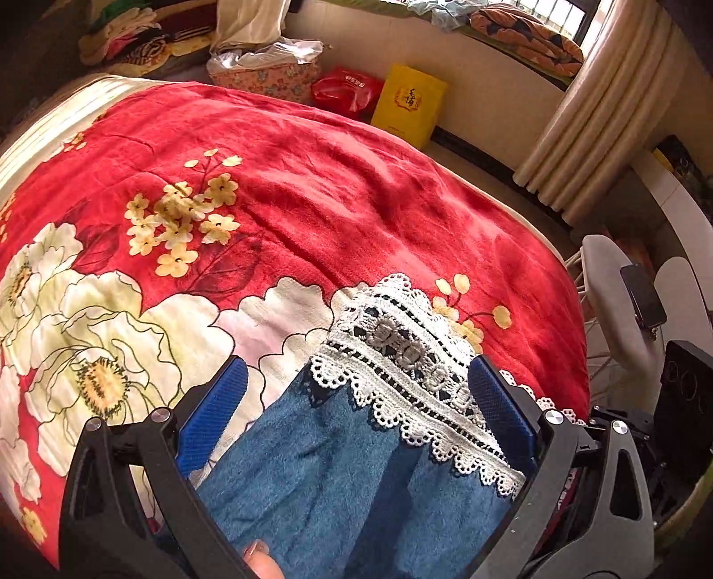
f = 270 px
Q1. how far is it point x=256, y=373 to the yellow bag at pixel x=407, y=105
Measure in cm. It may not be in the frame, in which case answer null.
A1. about 126.1cm

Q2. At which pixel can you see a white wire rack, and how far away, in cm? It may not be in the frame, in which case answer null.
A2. null

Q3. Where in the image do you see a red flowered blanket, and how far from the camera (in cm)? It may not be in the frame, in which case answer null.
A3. x=311, y=201, 18.0cm

